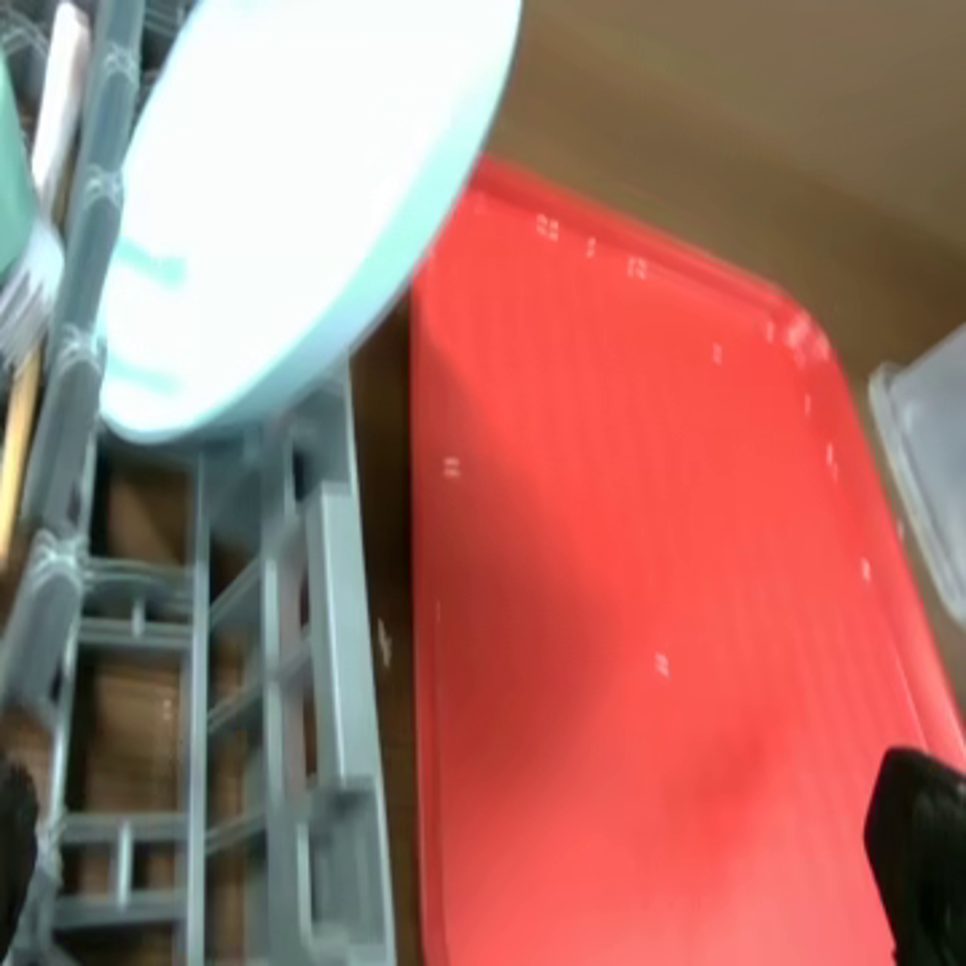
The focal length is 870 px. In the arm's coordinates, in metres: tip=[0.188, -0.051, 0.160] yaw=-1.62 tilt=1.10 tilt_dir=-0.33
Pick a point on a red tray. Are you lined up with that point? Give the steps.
Red tray: pixel (680, 672)
Where the gripper would land if it went straight down: (129, 927)
Error right in the picture ≈ 0.209 m
Error up in the picture ≈ 0.111 m
Picture right, in the arm's axes = (cos(yaw), sin(yaw)) = (cos(-1.62), sin(-1.62)) = (-0.049, -0.999)
Picture up, in the arm's axes = (-sin(yaw), cos(yaw)) = (0.999, -0.049)
Move = error right × picture right + error up × picture up = 0.209 × (-0.049, -0.999) + 0.111 × (0.999, -0.049) = (0.101, -0.214) m
Goal = tip + move = (0.188, -0.051) + (0.101, -0.214) = (0.289, -0.265) m
Distance to move = √(0.101² + (-0.214)²) = 0.237 m
Lined up (within 0.02 m)? 0.237 ≥ 0.02, so no
